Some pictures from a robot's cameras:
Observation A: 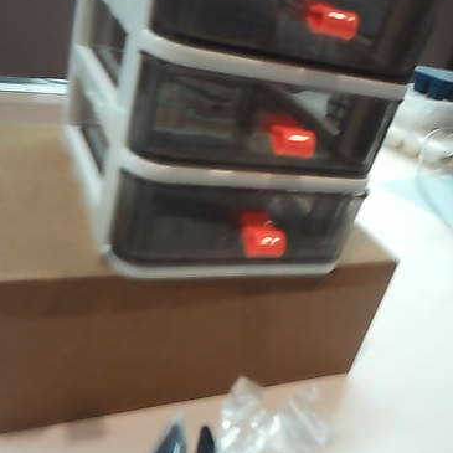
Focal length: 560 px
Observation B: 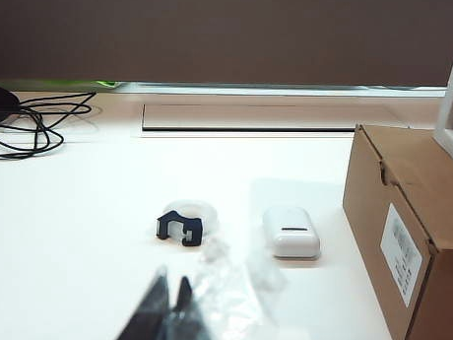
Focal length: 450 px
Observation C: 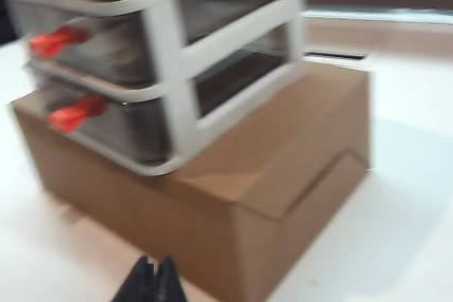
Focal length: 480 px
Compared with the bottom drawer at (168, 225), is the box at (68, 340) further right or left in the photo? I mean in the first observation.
Left

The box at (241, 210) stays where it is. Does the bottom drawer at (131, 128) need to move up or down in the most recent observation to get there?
Down

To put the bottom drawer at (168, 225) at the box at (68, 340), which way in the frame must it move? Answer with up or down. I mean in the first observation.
Down

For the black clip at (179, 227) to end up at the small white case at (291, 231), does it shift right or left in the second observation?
Right

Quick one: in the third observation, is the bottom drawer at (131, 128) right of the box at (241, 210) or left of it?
Left

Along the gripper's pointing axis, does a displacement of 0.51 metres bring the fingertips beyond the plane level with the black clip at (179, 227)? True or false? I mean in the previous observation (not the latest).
True

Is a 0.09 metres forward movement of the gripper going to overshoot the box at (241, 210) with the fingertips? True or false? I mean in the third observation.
False

